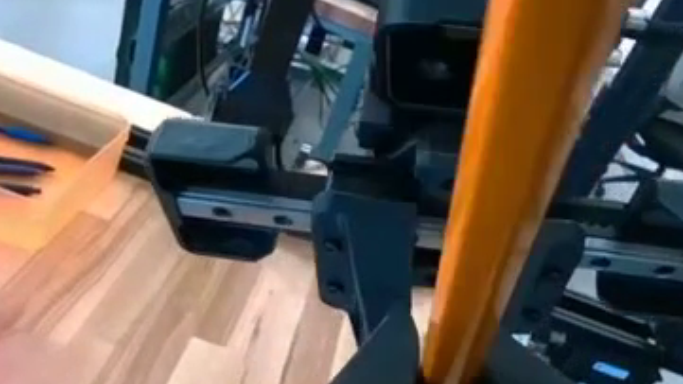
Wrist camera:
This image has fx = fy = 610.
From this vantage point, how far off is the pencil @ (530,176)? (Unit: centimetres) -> 5.8
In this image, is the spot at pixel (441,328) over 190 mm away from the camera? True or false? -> false
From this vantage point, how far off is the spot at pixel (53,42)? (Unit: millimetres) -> 2843
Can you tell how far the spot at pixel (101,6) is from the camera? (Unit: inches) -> 130.1
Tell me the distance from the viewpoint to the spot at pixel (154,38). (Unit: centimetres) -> 179.6
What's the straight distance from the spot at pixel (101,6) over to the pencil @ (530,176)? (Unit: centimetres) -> 360.4
